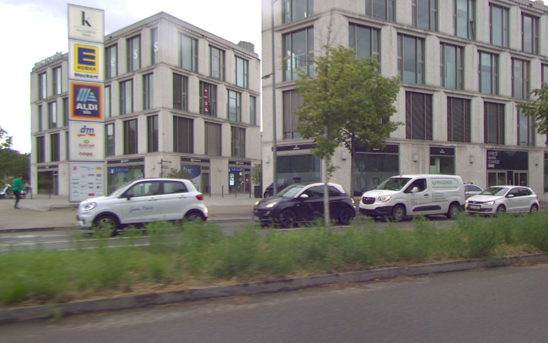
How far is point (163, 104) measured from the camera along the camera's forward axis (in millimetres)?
38533

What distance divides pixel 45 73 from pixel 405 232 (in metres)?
56.2

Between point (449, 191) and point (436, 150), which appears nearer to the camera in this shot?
point (449, 191)

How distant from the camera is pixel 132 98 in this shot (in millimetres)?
41272

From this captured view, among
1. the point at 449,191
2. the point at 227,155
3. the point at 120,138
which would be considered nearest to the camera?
the point at 449,191

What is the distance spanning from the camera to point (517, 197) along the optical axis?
1883 cm

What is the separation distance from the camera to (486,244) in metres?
7.82

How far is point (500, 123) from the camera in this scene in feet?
112

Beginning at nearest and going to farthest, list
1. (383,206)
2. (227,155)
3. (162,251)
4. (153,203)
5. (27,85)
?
(162,251), (153,203), (383,206), (227,155), (27,85)

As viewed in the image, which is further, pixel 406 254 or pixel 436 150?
pixel 436 150

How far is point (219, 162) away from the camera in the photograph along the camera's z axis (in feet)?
146

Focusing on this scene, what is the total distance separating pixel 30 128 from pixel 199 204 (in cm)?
5397

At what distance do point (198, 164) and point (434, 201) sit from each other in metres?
29.4

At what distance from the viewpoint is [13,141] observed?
40.3 meters

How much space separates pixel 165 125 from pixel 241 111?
11.9m

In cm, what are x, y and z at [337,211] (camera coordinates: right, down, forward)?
(227, 137, 1441)

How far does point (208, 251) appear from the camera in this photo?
668 cm

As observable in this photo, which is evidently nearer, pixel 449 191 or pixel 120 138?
pixel 449 191

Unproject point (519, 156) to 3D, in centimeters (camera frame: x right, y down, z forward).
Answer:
(2126, -126, 3452)

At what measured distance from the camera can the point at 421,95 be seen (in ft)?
99.3

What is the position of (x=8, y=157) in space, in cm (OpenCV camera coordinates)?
(-2432, -123, 3897)

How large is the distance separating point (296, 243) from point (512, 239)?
5176 millimetres

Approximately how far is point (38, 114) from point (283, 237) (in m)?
58.5
